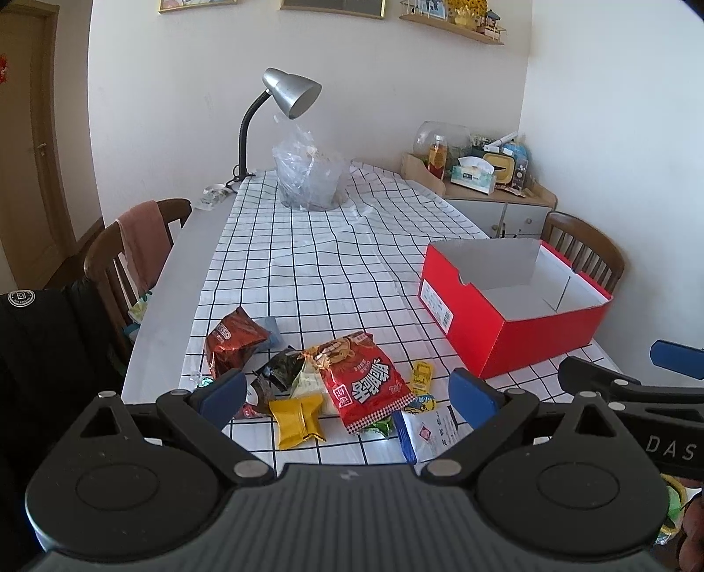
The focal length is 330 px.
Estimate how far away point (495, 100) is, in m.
1.22
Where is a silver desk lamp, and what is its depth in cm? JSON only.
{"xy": [282, 106], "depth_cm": 82.9}
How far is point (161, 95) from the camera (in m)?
0.90
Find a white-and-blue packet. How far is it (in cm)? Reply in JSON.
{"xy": [425, 434], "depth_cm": 32.5}
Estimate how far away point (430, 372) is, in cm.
42.3
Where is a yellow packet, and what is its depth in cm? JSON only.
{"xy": [297, 420], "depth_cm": 32.7}
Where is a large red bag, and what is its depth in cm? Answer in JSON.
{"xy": [368, 381], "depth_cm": 35.1}
